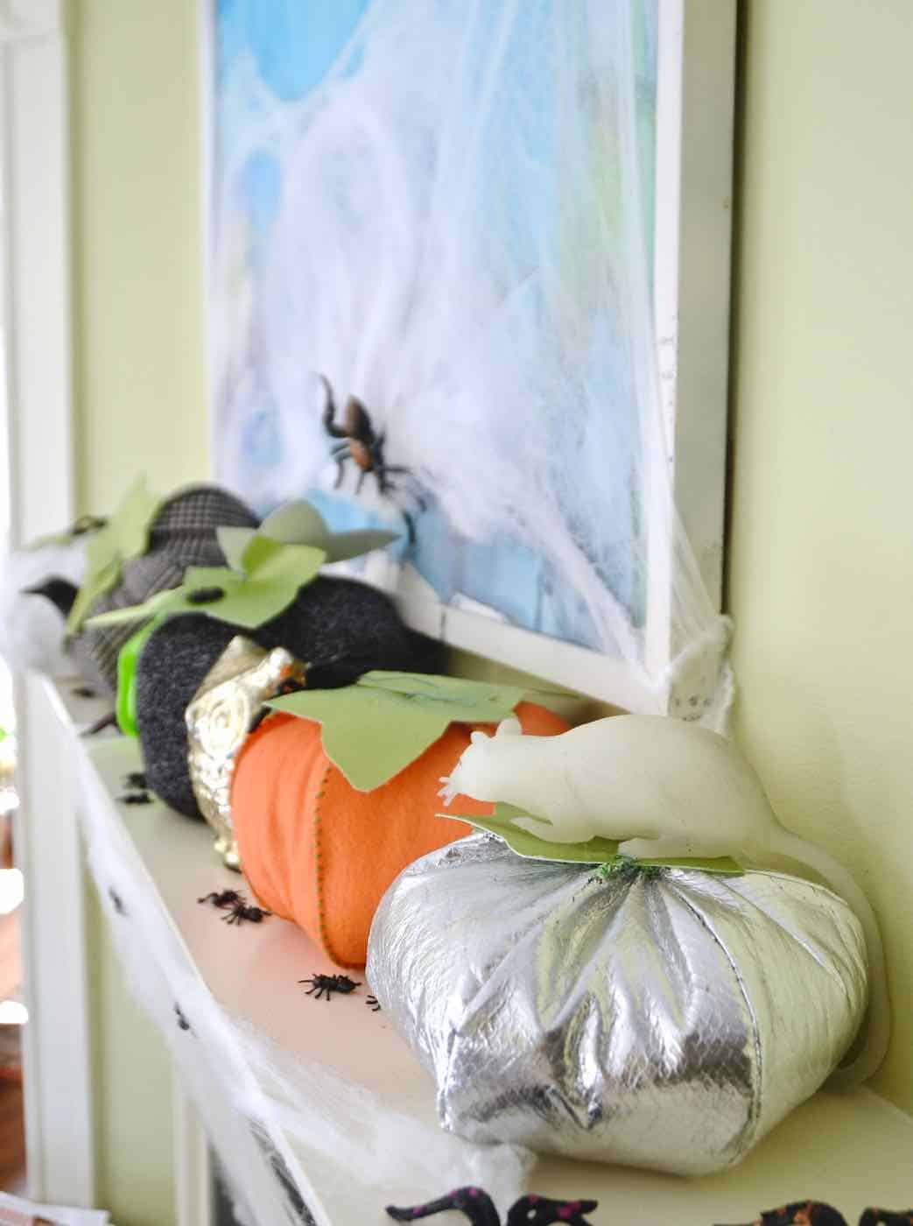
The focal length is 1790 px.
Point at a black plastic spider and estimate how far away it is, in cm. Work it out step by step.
Location: (367, 453)
Endpoints: (320, 376), (414, 542)
Size in pixels = sqrt((414 - 320)^2 + (542 - 376)^2) = 191 px
Real size ≈ 12.8 cm
Depth = focal length * real size / size in pixels = 1790 * 12.8 / 191 = 120.0 cm
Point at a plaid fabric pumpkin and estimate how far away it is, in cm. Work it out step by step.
Location: (159, 569)
Endpoints: (81, 672), (223, 490)
Size in pixels = sqrt((223 - 81)^2 + (672 - 490)^2) = 231 px
Real size ≈ 15.5 cm
Depth = focal length * real size / size in pixels = 1790 * 15.5 / 231 = 120.1 cm
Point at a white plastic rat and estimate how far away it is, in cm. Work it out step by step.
Location: (658, 811)
Endpoints: (504, 722), (879, 935)
Size in pixels = sqrt((879 - 504)^2 + (935 - 722)^2) = 431 px
Real size ≈ 17.0 cm
Depth = focal length * real size / size in pixels = 1790 * 17.0 / 431 = 70.6 cm
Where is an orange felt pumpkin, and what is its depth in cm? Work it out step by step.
Location: (342, 825)
Endpoints: (244, 870), (565, 725)
Size in pixels = sqrt((565 - 244)^2 + (870 - 725)^2) = 352 px
Real size ≈ 15.9 cm
Depth = focal length * real size / size in pixels = 1790 * 15.9 / 352 = 80.9 cm
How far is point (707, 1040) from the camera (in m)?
0.64
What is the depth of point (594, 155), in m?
0.86
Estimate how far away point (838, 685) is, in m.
0.76
